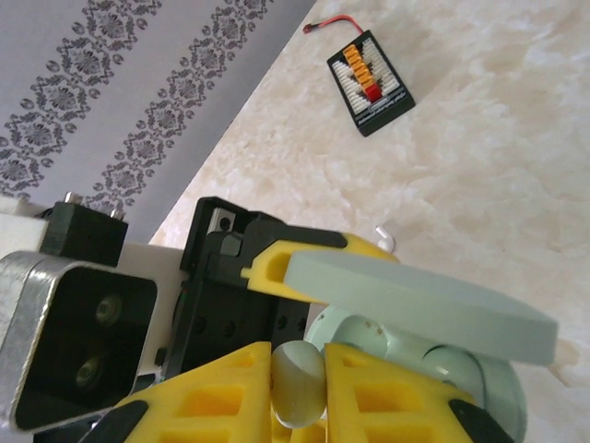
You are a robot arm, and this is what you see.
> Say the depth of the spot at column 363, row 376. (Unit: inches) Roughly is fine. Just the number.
3
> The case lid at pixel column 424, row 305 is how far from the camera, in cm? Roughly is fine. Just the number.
7
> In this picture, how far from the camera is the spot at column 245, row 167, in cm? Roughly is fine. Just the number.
53
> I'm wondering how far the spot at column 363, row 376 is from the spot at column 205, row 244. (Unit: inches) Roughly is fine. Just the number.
4
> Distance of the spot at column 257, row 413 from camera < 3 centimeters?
No
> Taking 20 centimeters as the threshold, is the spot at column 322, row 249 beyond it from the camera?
No
